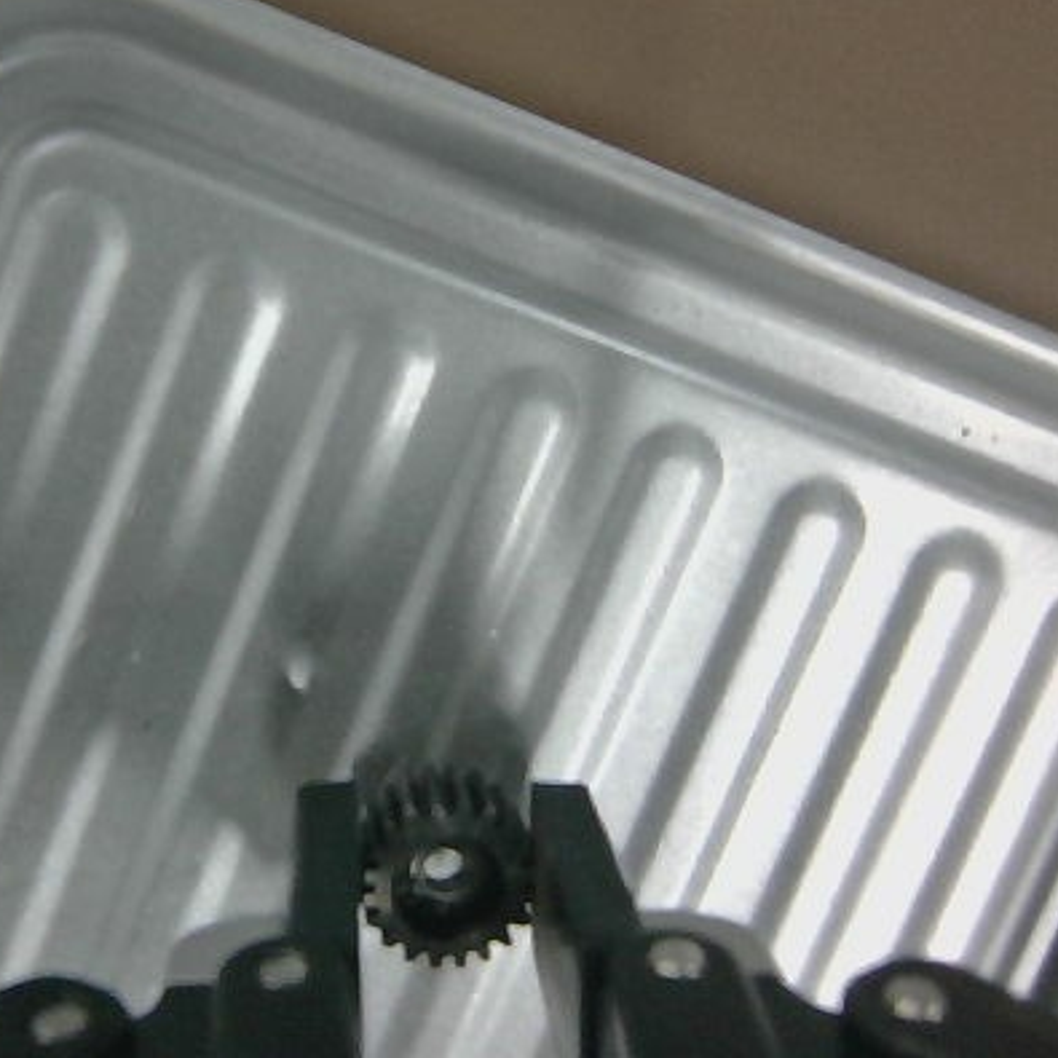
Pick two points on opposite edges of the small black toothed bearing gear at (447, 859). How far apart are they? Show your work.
Physical size ~ 2.2 cm
Edge pixels: (447, 770), (447, 957)
Size in the image = 957 - 770 = 187 px
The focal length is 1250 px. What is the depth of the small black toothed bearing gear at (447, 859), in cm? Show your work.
Distance = focal length * physical size / size in the image = 1250 * 2.2 / 187 = 14.7 cm
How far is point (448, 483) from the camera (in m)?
0.159
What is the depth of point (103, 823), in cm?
16.2
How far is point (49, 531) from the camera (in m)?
0.157
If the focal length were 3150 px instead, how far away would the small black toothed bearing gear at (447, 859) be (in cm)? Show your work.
Distance = focal length * physical size / size in the image = 3150 * 2.2 / 187 = 37.1 cm
